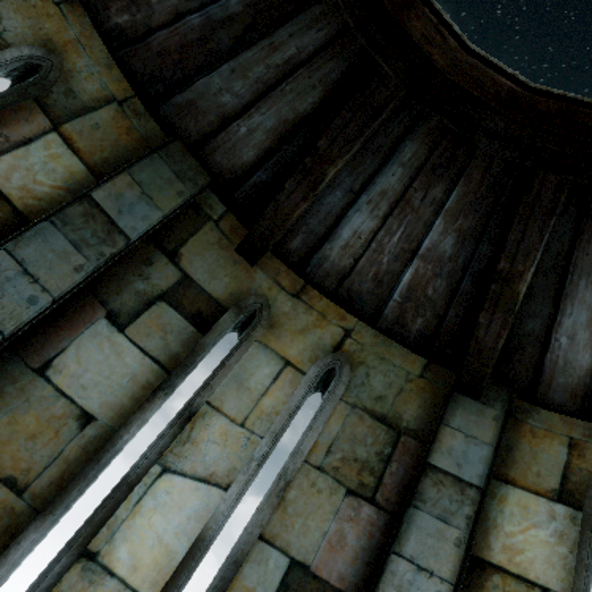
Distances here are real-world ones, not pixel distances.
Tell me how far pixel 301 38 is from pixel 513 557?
406cm

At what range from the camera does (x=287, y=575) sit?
3830 mm

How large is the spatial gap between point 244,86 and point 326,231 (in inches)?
55.6

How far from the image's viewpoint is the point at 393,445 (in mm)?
4430

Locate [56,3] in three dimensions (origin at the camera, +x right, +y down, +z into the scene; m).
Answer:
(-1.90, -2.38, 4.16)

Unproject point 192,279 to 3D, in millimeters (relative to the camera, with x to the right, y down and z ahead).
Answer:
(-878, -181, 4701)

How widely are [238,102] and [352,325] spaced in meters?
2.36

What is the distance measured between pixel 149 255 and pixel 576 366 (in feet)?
12.2

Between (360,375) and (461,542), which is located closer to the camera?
(461,542)

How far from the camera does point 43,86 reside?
4124 mm

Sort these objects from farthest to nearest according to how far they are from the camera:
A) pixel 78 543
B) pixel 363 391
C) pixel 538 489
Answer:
pixel 363 391 → pixel 538 489 → pixel 78 543

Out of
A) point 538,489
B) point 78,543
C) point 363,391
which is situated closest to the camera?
point 78,543

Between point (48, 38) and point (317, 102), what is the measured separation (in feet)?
7.40

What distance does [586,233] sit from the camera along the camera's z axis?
3169 mm

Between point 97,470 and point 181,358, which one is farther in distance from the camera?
point 181,358

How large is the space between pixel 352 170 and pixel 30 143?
8.08ft

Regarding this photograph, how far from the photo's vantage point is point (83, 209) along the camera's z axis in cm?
417

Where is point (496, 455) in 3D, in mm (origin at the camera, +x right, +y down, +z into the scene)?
(1719, 1327, 4268)

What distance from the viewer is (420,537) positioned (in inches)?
152

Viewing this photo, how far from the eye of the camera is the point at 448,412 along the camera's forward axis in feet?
14.7

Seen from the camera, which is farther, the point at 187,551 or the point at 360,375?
the point at 360,375

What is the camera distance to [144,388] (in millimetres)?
4216

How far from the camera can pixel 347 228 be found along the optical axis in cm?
437
